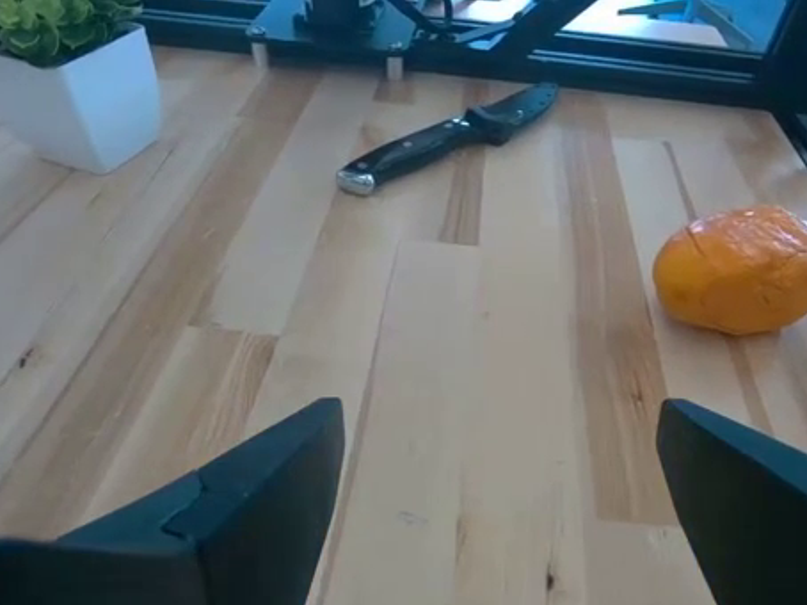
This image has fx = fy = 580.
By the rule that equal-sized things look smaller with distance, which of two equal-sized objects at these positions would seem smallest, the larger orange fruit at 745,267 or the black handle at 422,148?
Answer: the black handle
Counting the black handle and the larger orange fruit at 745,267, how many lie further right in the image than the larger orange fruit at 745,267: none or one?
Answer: none
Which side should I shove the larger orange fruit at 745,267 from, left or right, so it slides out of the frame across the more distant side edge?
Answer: right
